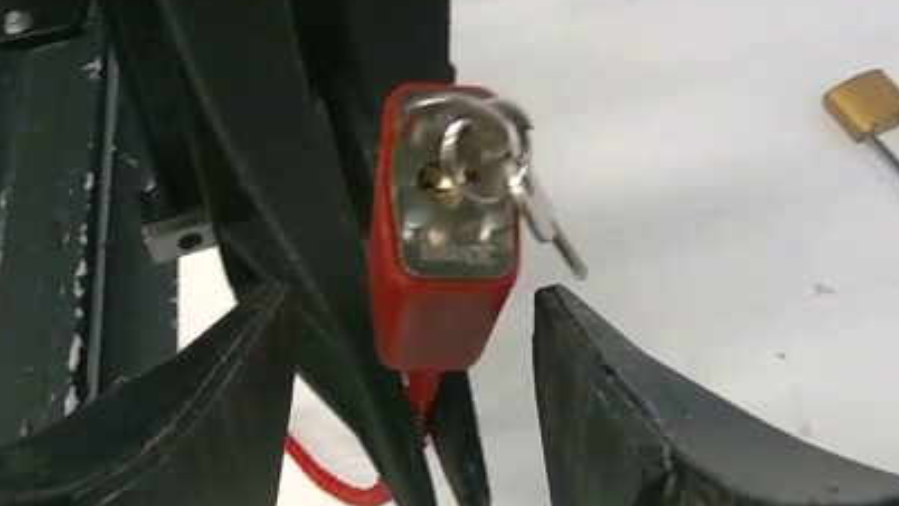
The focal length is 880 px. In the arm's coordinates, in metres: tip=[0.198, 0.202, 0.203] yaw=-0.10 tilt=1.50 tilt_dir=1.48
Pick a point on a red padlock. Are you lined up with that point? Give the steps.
Red padlock: at (441, 229)
Going straight down, the gripper lands at: (413, 305)
Error right in the picture ≈ 0.008 m
Error up in the picture ≈ -0.006 m (measured parallel to the ground, though from here the point appears above the landing spot)
Picture right, in the arm's axes = (cos(yaw), sin(yaw)) = (cos(-0.10), sin(-0.10)) = (0.995, -0.100)
Picture up, in the arm's axes = (-sin(yaw), cos(yaw)) = (0.100, 0.995)
Move = error right * picture right + error up * picture up = 0.008 * (0.995, -0.100) + (-0.006) * (0.100, 0.995) = (0.007, -0.007) m
New position = tip + move = (0.198, 0.202) + (0.007, -0.007) = (0.205, 0.195) m
Distance to move = sqrt(0.007^2 + (-0.007)^2) = 0.010 m
Lined up (within 0.02 m)? 0.010 < 0.02, so yes
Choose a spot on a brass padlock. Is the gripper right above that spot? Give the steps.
Brass padlock: at (868, 106)
Going straight down, the gripper lands at: (413, 305)
Error right in the picture ≈ 0.180 m
Error up in the picture ≈ 0.188 m
Picture right, in the arm's axes = (cos(yaw), sin(yaw)) = (cos(-0.10), sin(-0.10)) = (0.995, -0.100)
Picture up, in the arm's axes = (-sin(yaw), cos(yaw)) = (0.100, 0.995)
Move = error right * picture right + error up * picture up = 0.180 * (0.995, -0.100) + 0.188 * (0.100, 0.995) = (0.198, 0.169) m
New position = tip + move = (0.198, 0.202) + (0.198, 0.169) = (0.396, 0.371) m
Distance to move = sqrt(0.198^2 + 0.169^2) = 0.260 m
Lined up (within 0.02 m)? 0.260 >= 0.02, so no
